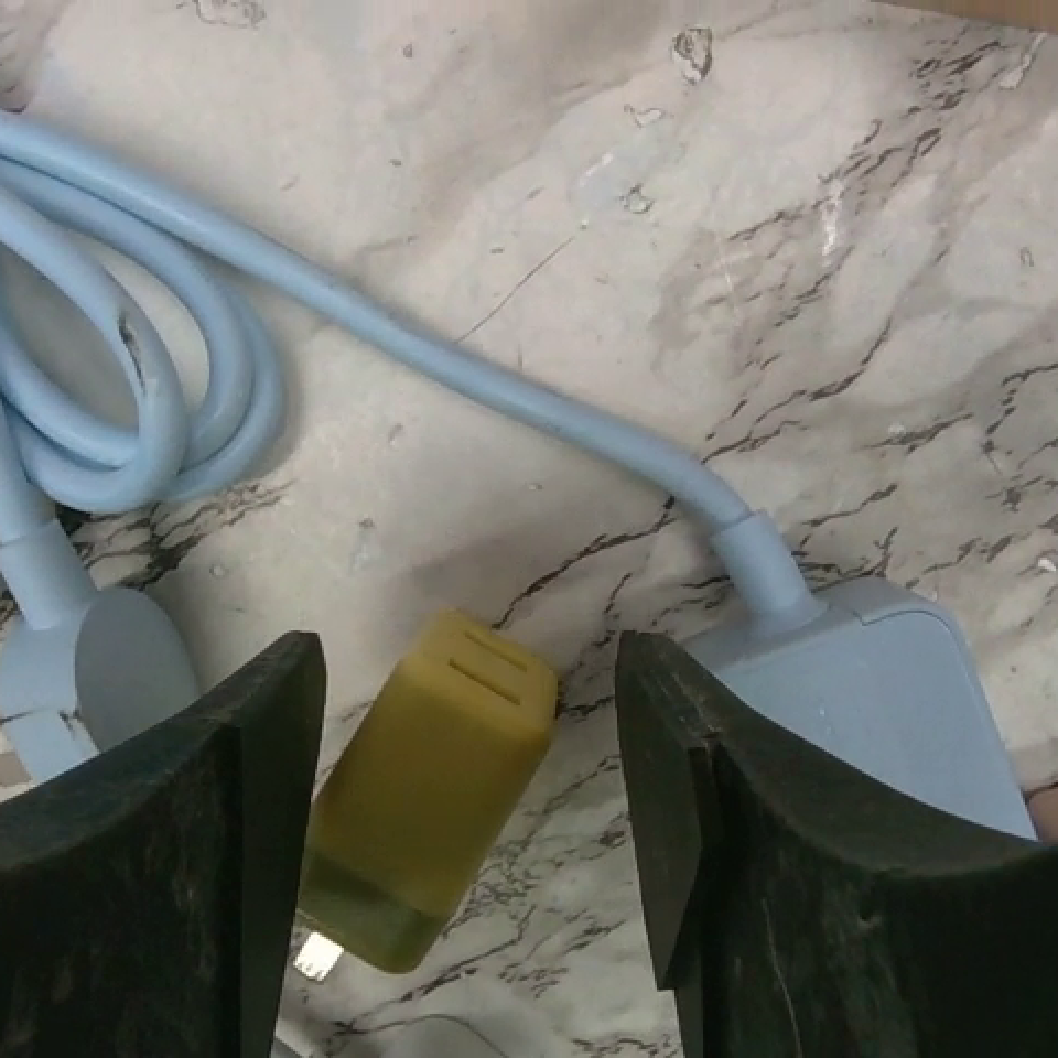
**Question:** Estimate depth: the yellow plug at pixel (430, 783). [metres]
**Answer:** About 0.137 metres

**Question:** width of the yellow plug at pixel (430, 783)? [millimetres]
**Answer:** About 25 millimetres

